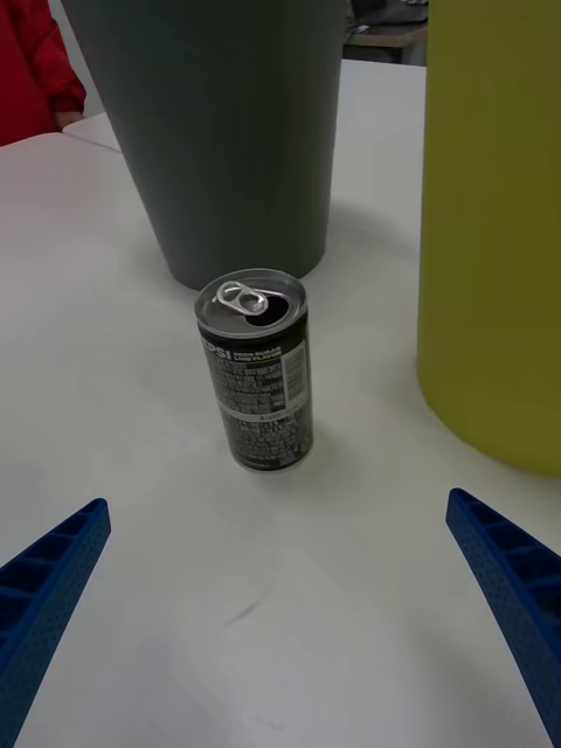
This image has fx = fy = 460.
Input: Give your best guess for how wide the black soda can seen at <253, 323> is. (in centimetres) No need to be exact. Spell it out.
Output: five centimetres
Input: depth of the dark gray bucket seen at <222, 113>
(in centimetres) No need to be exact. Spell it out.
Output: twenty-nine centimetres
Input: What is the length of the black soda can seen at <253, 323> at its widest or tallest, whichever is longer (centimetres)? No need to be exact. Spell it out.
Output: eleven centimetres
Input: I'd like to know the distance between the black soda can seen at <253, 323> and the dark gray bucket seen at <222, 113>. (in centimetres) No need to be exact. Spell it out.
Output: seventeen centimetres
